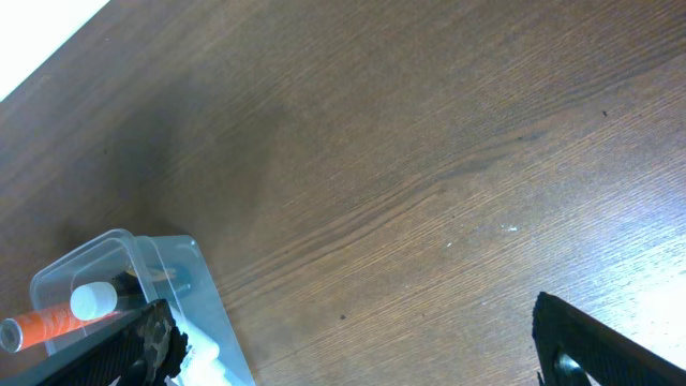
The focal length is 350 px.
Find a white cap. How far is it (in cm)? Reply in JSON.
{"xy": [93, 296], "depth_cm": 29.1}
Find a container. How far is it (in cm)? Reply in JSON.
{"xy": [163, 258], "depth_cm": 33.3}
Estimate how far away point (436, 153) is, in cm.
32.9
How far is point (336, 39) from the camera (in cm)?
35.9
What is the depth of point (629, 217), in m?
0.286
